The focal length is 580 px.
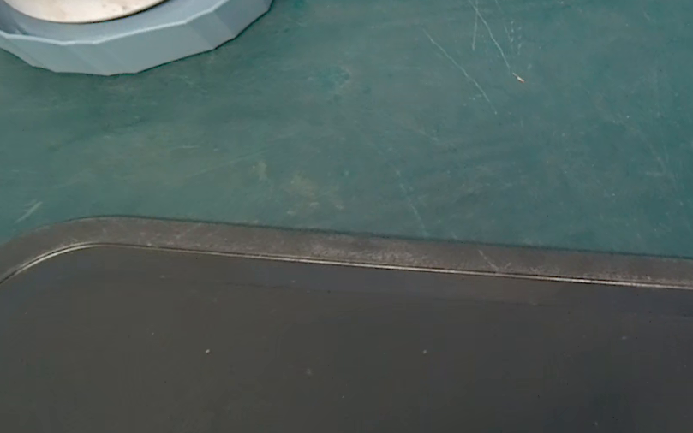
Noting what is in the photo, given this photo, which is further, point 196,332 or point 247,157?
point 247,157

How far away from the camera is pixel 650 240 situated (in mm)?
193

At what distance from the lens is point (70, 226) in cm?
23.7

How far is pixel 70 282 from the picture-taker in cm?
22.3

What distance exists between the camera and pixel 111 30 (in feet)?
0.901

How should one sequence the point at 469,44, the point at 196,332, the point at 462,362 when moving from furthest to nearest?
the point at 469,44 > the point at 196,332 > the point at 462,362

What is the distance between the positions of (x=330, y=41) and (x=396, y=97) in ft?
0.152

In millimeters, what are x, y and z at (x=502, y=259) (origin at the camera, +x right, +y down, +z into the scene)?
(56, 14, 200)

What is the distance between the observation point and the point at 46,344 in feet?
0.693

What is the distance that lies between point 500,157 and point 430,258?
53 millimetres

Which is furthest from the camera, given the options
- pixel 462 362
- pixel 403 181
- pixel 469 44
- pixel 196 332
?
pixel 469 44

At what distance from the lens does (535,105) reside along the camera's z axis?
240 mm

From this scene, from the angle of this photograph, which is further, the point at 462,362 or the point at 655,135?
the point at 655,135

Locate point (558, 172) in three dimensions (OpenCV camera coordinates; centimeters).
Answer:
(8.5, -1.7, 21.8)

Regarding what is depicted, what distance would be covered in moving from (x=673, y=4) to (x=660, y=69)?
49mm

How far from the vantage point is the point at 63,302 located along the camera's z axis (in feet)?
0.719

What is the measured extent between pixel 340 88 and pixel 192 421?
0.445 ft

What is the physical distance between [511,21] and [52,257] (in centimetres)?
20.5

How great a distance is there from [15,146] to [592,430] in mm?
230

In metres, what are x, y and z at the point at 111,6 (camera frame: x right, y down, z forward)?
(-0.086, -0.077, 0.267)

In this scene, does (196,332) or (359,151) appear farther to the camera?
(359,151)

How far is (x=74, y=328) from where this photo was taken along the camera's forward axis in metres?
0.213

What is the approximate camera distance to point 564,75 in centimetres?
24.8
